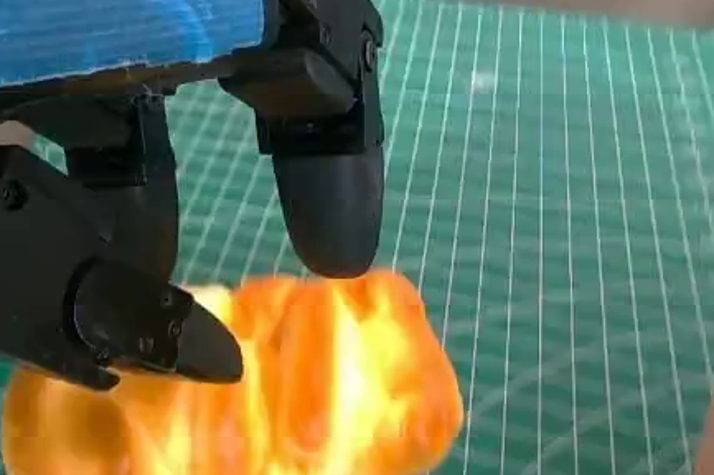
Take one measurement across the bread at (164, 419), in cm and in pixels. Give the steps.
Actual size ≈ 10.7 cm
Edge pixels: (3, 446), (453, 371)
Size in pixels = √((453 - 3)² + (446 - 371)²) = 456 px
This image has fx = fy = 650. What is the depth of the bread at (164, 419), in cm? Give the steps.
Distance from the camera = focal length × actual size / size in pixels = 650 × 10.7 / 456 = 15.3 cm
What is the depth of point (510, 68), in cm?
29.4
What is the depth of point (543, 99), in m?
0.278
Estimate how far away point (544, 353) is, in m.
0.199
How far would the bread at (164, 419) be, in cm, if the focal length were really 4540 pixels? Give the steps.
Distance from the camera = focal length × actual size / size in pixels = 4540 × 10.7 / 456 = 106.5 cm
